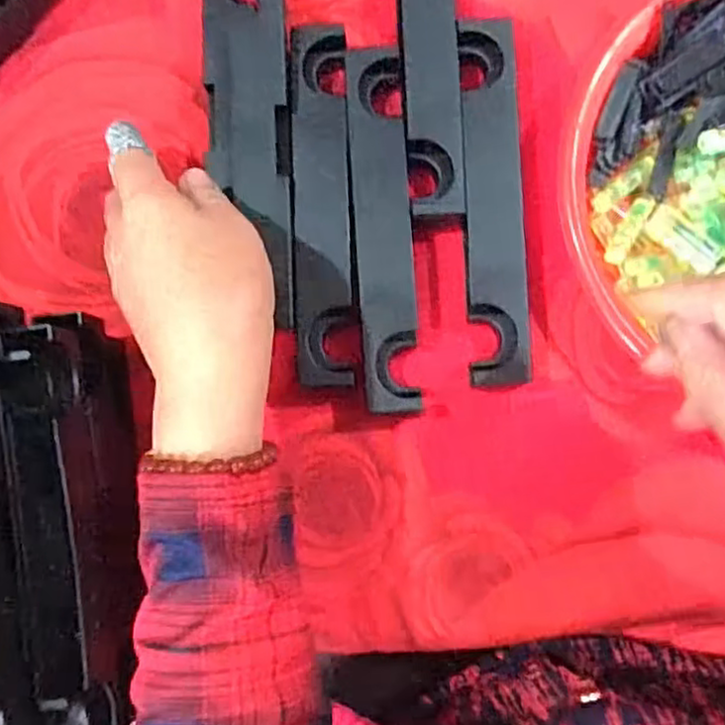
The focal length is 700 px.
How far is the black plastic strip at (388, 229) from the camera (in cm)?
37.4
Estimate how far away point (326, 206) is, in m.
0.370
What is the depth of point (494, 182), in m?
0.366
